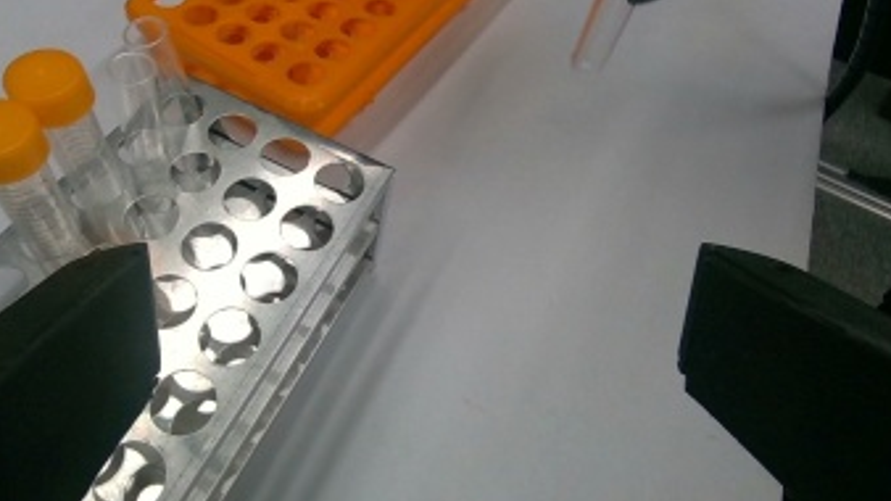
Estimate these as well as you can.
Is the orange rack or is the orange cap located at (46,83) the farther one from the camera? orange rack
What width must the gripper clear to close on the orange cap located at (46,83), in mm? 22
